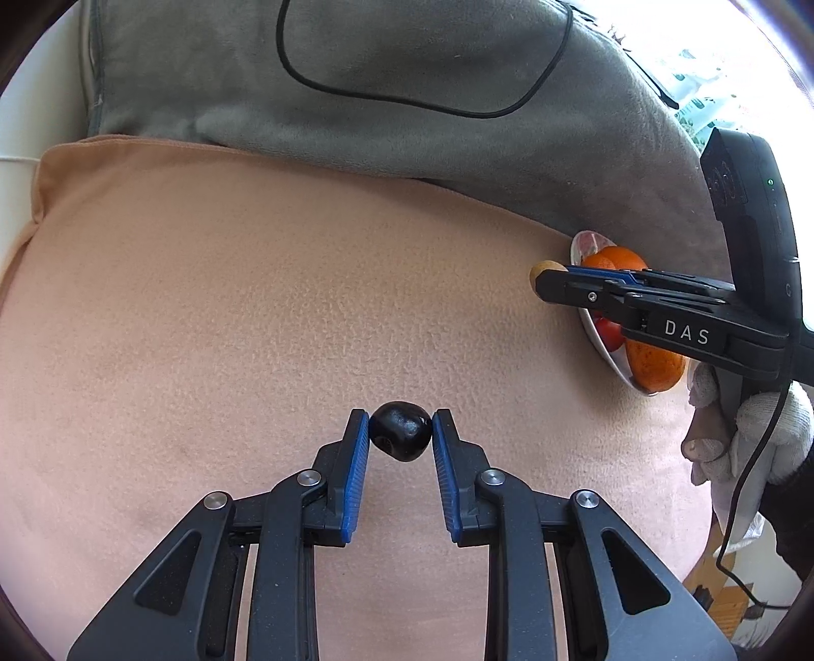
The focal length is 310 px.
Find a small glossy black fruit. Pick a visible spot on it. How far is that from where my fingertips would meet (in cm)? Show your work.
Where the fingertips would meet: pixel (400, 418), depth ~ 13.1 cm
Small glossy black fruit: pixel (401, 438), depth ~ 11.2 cm
Forward = object depth - fingertip depth = 11.2 - 13.1 = -1.9 cm
Right of the fingertips ~ 0.0 cm
Down from the fingertips ~ 0.3 cm
Straight-line distance = sqrt(forward**2 + right**2 + down**2) = sqrt((-1.9)**2 + 0.0**2 + 0.3**2) = 1.9 cm
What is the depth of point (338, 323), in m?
0.170
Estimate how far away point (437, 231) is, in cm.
22.2
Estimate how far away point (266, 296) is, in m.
0.160
